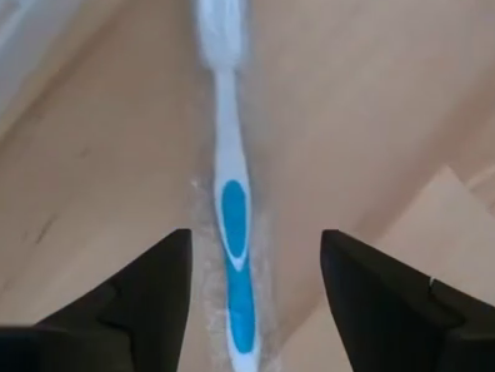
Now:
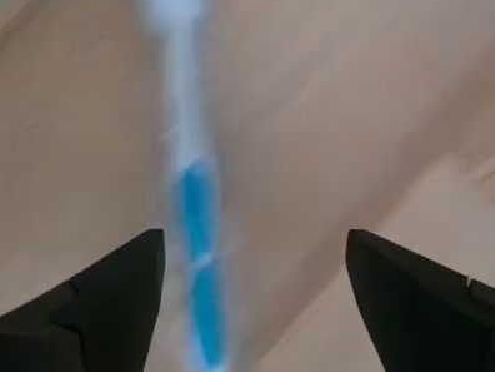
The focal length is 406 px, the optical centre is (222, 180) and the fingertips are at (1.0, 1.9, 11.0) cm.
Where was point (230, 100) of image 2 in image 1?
[270, 115]
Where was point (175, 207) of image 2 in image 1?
[214, 213]
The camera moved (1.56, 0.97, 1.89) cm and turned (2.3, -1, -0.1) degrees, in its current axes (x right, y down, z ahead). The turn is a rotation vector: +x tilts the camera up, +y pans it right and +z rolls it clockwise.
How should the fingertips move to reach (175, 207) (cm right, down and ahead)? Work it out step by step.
In image 1: (214, 213)
Lens distortion: small
Corrected for the turn = (214, 213) rotated by (-2.3, 1, 0.1) degrees = (221, 229)
Shift in x = 221 − 175 = 46 px
Pixels from centre = 221 − 222 = -1 px
Depth = (focal length × move right − pixels from centre × move ahead) / shift = (406 × 1.56 − (-1) × 1.89) / 46 = (633.36 − (-1.89)) / 46 = 635.25 / 46 = 13.8 cm
Right of the camera = (x − centre x) × depth / focal length = (175 − 222) × 13.8 / 406 = -1.6 cm
Down from the camera = (y − centre y) × depth / focal length = (207 − 180) × 13.8 / 406 = 0.9 cm
From the fingertips = (right, down, depth) − fingertips = (-1.6, 0.9, 13.8) − (1.0, 1.9, 11.0) = (-2.6, -1.0, 2.8) cm
Is that point where the fingertips would close? no
